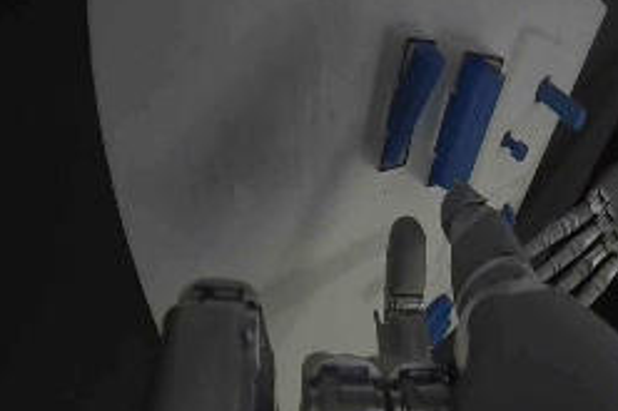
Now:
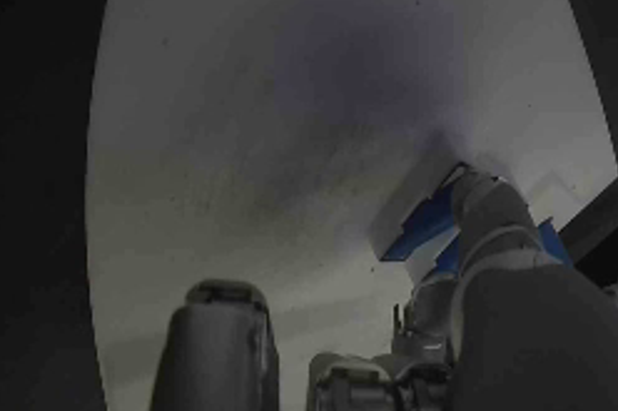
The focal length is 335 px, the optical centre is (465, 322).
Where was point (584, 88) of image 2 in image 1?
out of view
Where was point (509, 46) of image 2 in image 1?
out of view
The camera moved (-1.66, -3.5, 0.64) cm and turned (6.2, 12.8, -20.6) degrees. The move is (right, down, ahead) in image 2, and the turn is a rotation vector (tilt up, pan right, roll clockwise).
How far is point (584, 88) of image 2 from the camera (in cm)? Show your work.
In image 1: out of view, so can't triangulate
Estimated depth ≈ 17.3 cm
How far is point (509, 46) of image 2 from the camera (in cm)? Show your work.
In image 1: out of view, so can't triangulate
Estimated depth ≈ 11.6 cm
